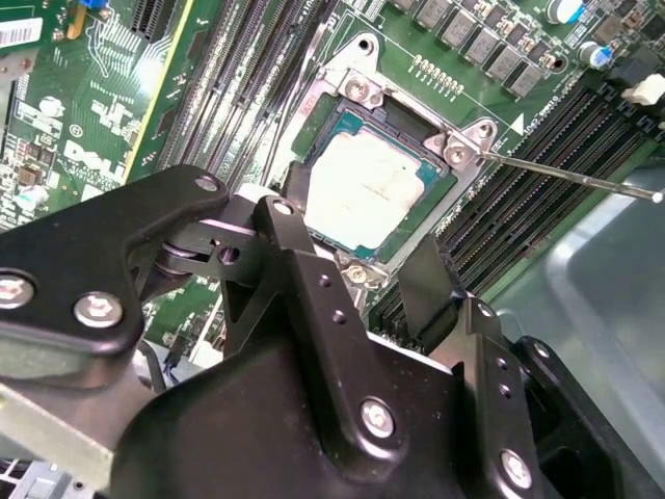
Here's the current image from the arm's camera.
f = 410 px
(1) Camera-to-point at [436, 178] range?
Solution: 16.9 centimeters.
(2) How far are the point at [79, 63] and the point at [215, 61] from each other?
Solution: 5.3 centimeters.
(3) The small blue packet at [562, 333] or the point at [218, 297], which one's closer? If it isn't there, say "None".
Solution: None
